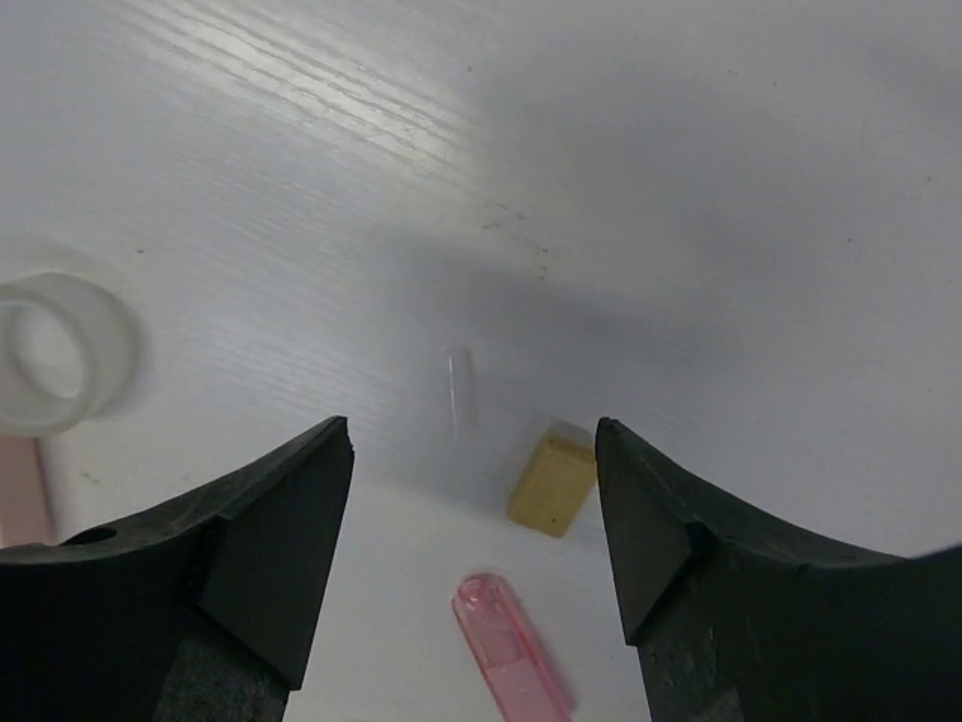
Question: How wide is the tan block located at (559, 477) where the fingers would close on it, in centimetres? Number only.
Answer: 2.4

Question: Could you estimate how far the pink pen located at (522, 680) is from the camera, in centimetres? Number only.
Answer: 24.3

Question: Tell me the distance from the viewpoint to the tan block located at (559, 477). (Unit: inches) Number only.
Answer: 8.1

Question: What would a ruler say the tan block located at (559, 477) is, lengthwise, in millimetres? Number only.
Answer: 35

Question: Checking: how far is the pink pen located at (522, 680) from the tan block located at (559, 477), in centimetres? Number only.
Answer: 10.0

